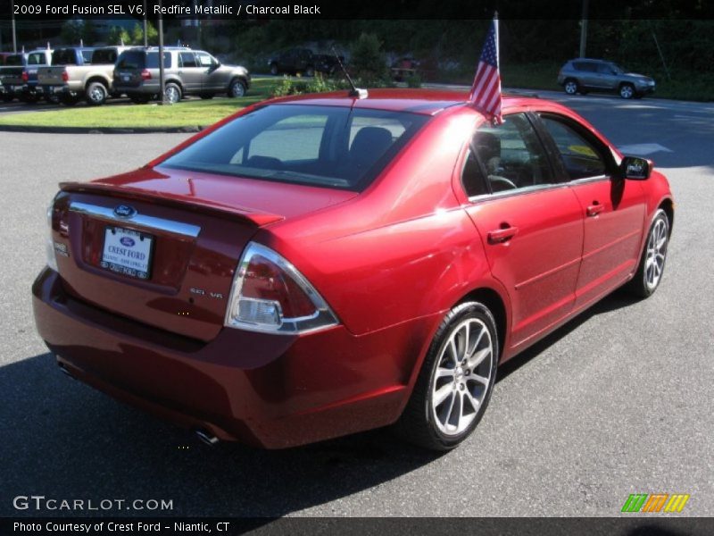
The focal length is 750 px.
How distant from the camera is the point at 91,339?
3.13m

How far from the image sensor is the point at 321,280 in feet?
9.21

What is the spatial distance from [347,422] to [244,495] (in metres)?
0.56

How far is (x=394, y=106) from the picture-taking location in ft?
12.9

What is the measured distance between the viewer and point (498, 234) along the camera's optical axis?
3598 mm

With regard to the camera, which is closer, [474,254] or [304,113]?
[474,254]

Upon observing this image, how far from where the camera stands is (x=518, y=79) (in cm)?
4828

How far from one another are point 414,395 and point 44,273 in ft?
5.98

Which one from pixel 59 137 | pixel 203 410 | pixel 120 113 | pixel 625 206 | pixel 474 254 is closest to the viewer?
pixel 203 410

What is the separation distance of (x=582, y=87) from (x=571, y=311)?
115 ft

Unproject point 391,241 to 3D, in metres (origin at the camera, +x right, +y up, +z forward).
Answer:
(0.14, 0.11, 3.09)

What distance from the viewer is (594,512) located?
3078 millimetres

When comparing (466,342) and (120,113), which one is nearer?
(466,342)

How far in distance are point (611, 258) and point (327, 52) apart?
208 feet

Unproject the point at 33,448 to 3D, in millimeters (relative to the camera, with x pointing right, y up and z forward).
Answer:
(-1465, -815, 3416)

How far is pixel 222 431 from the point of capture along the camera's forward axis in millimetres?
2844

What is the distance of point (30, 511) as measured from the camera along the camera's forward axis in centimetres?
297

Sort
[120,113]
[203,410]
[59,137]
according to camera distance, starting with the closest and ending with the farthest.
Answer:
[203,410]
[59,137]
[120,113]

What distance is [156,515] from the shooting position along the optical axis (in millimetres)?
2973

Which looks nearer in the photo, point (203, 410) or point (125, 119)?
point (203, 410)

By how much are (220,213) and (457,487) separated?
5.02ft

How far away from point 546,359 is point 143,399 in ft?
8.57

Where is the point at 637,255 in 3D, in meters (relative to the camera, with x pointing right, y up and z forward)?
(2.04, 0.09, 5.48)
